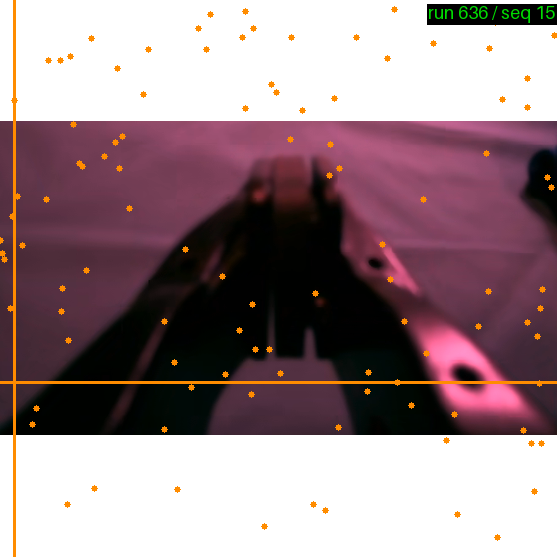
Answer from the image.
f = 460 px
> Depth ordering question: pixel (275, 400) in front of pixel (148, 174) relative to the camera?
Yes.
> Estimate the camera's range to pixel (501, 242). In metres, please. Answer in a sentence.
The distance from the camera to pixel (501, 242) comes out to 0.342 m.
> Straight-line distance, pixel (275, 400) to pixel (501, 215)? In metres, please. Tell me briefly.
The Euclidean distance from pixel (275, 400) to pixel (501, 215) measures 0.236 m.
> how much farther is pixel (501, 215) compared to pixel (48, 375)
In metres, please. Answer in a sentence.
In this image, pixel (501, 215) is behind pixel (48, 375) by roughly 0.121 m.
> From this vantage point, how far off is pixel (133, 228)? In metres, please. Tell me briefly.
The depth of pixel (133, 228) is 0.287 m.
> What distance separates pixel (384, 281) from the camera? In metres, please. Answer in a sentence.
The estimated depth of pixel (384, 281) from the camera is 0.080 m.
